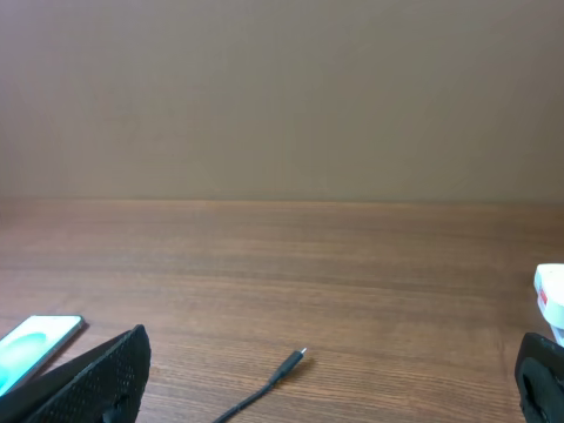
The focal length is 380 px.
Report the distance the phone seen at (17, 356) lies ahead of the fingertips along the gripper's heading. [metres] About 0.192 meters.
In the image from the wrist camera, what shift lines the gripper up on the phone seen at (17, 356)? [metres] Left: 0.299 meters, down: 0.201 meters.
